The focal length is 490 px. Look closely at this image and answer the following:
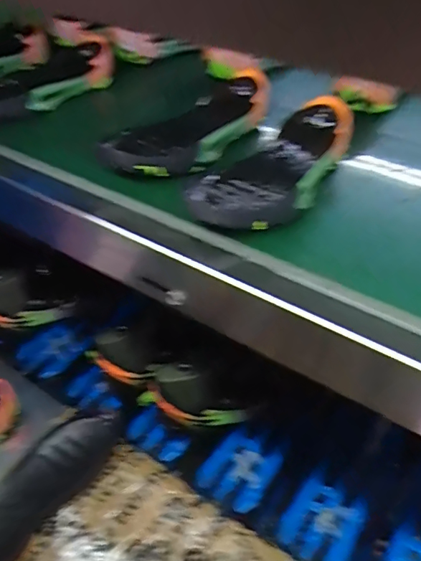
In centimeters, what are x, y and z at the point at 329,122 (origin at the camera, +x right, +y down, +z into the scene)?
(15.4, -20.5, 62.5)

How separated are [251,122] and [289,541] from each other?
58.4 cm

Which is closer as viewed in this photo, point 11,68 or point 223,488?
point 223,488

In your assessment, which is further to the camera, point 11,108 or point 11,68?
point 11,68

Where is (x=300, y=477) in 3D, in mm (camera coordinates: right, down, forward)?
(150, 327, 803)

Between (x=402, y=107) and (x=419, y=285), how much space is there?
0.358 meters

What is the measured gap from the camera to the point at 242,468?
2.417 feet

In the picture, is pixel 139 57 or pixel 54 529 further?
pixel 139 57

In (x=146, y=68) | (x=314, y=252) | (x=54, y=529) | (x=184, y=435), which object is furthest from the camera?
(x=146, y=68)

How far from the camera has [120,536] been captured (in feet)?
2.119

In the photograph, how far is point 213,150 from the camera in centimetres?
61.4

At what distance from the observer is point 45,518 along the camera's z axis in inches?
25.80

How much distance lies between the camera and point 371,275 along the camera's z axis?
509 mm

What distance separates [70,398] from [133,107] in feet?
1.791

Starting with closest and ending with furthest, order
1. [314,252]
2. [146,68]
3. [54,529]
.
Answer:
[314,252]
[54,529]
[146,68]

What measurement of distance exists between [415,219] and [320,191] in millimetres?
112

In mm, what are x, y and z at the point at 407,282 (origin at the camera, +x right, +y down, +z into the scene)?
(208, 2, 507)

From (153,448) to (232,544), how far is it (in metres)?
0.204

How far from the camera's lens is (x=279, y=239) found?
0.514 m

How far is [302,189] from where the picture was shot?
0.530m

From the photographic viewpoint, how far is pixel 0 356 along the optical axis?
89.4cm

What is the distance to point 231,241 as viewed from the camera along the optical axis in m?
0.505

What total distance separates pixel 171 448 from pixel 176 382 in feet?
0.461
